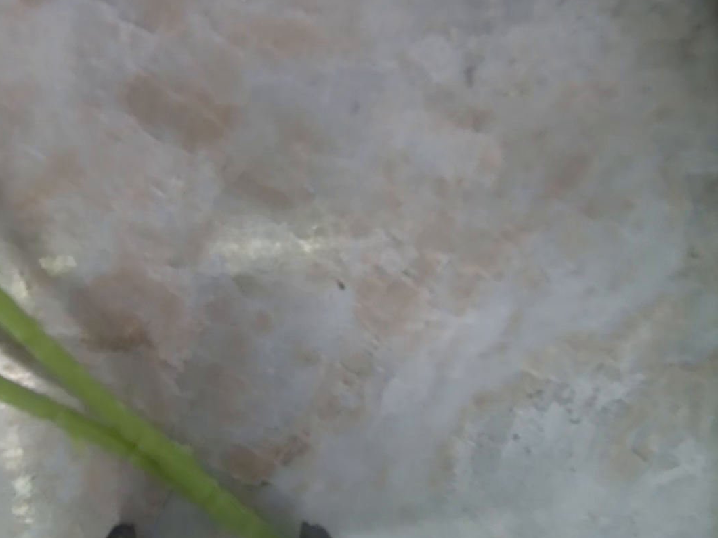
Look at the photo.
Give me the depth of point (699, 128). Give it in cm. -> 10.3 cm
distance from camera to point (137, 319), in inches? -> 2.8 in
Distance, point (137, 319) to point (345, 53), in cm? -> 5.2 cm
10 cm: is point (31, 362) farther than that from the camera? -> No
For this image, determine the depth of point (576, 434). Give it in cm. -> 11.9 cm
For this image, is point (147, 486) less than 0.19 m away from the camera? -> Yes
